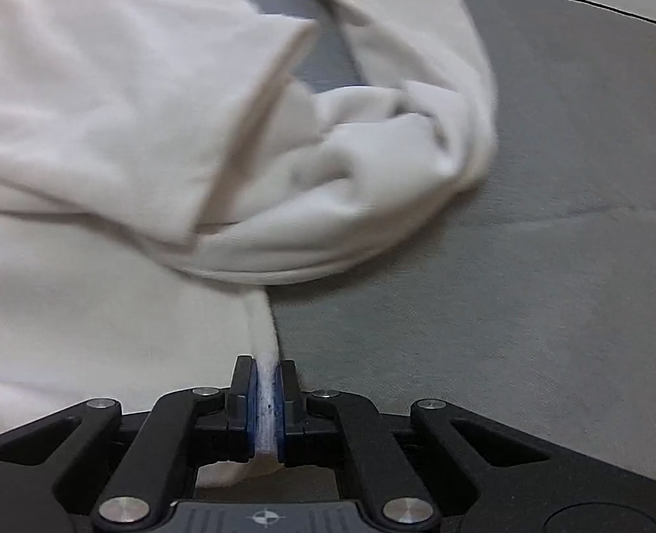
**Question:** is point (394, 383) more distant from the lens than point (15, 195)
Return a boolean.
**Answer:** true

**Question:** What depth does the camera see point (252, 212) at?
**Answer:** 6.2 in

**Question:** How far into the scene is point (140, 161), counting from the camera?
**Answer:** 5.8 in

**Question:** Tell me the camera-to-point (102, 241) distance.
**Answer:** 6.1 in

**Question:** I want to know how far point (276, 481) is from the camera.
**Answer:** 5.7 in

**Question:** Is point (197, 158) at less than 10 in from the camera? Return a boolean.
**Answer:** true

